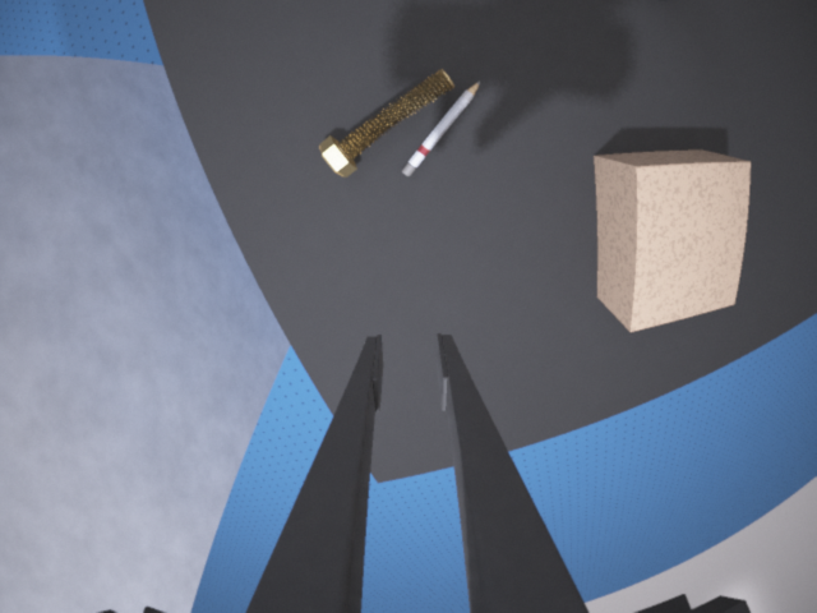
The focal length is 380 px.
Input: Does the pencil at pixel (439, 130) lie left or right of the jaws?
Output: right
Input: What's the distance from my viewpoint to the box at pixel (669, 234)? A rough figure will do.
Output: 0.26 m
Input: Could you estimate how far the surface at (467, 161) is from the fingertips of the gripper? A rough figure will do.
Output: 0.21 m
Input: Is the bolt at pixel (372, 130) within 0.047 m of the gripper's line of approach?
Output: no
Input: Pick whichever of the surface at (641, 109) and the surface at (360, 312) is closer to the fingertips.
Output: the surface at (360, 312)
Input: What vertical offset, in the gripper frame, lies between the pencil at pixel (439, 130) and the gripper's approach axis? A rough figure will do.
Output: up: 0.08 m
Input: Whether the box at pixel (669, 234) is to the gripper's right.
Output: yes
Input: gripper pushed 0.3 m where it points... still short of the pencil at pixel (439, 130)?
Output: no
